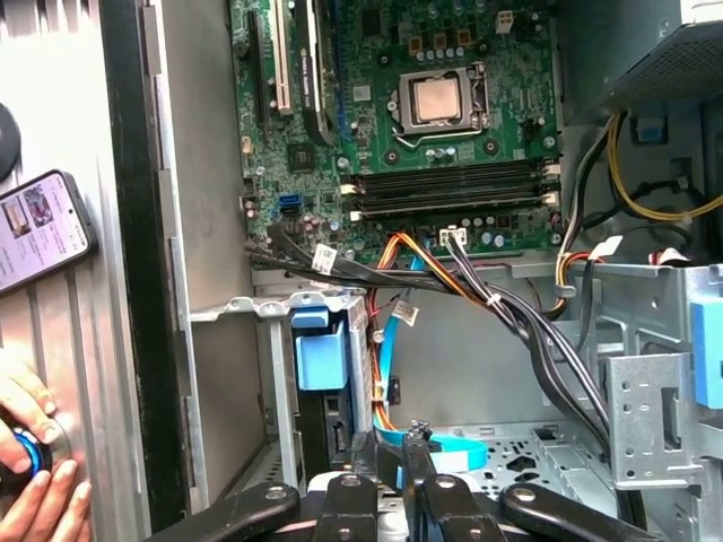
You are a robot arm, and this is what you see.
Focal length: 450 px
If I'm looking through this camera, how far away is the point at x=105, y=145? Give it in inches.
approx. 15.2 in
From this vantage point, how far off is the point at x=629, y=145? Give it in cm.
approx. 33.7 cm
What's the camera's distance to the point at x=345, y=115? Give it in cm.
approx. 34.6 cm
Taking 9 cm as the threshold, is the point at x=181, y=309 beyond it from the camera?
yes
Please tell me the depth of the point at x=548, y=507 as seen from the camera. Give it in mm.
approx. 99 mm
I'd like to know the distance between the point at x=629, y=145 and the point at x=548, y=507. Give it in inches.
approx. 12.8 in
